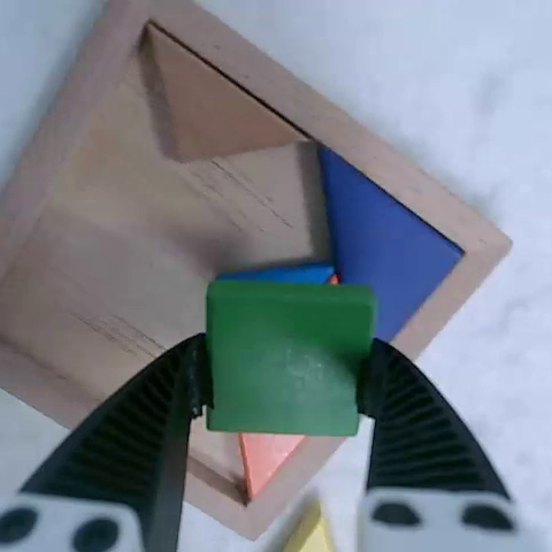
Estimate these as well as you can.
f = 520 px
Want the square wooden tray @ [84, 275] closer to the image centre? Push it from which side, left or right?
left

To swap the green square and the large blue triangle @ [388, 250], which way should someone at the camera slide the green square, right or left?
right

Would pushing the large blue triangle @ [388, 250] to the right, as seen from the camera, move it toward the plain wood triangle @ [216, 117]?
no

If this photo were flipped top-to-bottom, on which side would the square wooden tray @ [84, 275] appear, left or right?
left

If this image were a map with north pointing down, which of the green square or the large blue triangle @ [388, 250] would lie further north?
the green square

